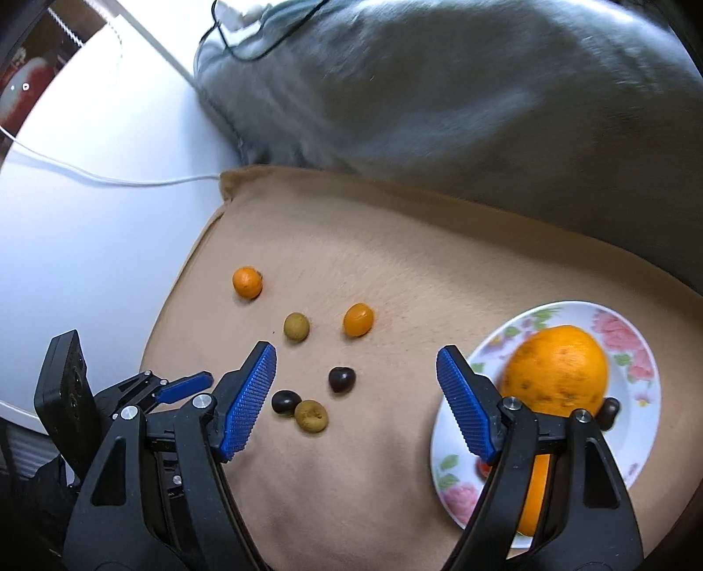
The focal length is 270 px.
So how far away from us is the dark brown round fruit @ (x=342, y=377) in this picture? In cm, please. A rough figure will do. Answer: I'd estimate 21cm.
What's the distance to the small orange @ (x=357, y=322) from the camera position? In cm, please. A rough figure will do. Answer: Depth: 22cm.
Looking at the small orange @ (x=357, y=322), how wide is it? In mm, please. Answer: About 25mm, judging by the image.
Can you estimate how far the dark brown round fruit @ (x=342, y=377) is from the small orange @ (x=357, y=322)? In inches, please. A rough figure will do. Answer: 2in
